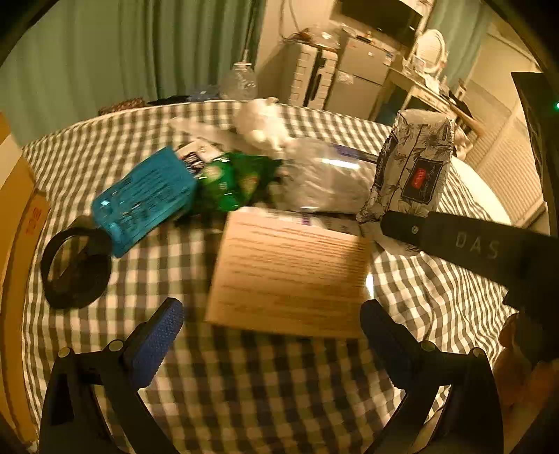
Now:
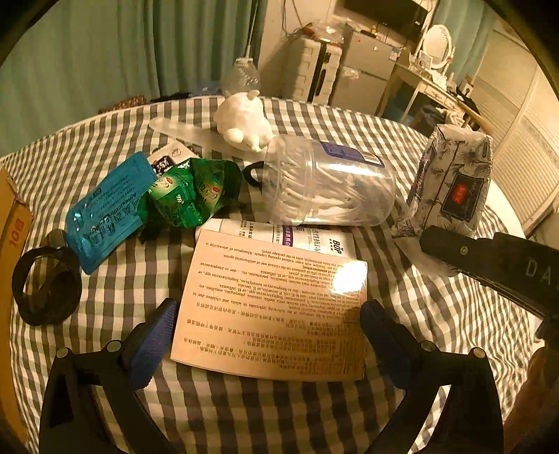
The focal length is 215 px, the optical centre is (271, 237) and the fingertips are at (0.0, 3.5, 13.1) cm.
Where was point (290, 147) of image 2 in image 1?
[305, 148]
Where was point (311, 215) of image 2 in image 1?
[325, 204]
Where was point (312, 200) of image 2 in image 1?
[327, 192]
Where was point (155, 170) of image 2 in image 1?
[185, 164]
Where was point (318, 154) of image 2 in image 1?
[332, 154]
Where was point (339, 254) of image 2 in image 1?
[348, 236]
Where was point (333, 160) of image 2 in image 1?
[344, 158]
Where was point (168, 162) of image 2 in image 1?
[196, 158]
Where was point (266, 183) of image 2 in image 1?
[285, 178]
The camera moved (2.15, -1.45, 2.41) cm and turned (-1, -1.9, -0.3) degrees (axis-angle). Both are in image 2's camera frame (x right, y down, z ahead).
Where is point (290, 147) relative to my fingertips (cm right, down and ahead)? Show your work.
Match in image 1: (305, 148)
Lens distortion: too large to triangulate
Depth by eye ~ 11.3 cm
Right of the camera ~ 1.0 cm
Down from the camera ~ -5.1 cm
From the fingertips = (right, down, depth) - fingertips = (1.0, -5.1, 11.3) - (0.0, 3.5, 13.1) = (1.0, -8.6, -1.8) cm
Is that point where the fingertips would close? no
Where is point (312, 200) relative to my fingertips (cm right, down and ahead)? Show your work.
Match in image 1: (327, 192)
Lens distortion: small
With the camera's turn undone = (327, 192) rotated by (1, 1.9, 0.3) degrees = (335, 188)
Shift in x = 335 - 312 = 23 px
Pixels from centre = 335 - 271 = 64 px
Depth = (focal length * move right - pixels from centre * move ahead) / shift = (215 * 2.15 - 64 * 2.41) / 23 = (462.25 - 154.24) / 23 = 308.01 / 23 = 13.4 cm
Right of the camera = (x - centre x) * depth / focal length = (312 - 271) * 13.4 / 215 = 2.6 cm
Down from the camera = (y - centre y) * depth / focal length = (200 - 237) * 13.4 / 215 = -2.3 cm
From the fingertips = (right, down, depth) - fingertips = (2.6, -2.3, 13.4) - (0.0, 3.5, 13.1) = (2.6, -5.8, 0.3) cm
Is that point where the fingertips would close? no
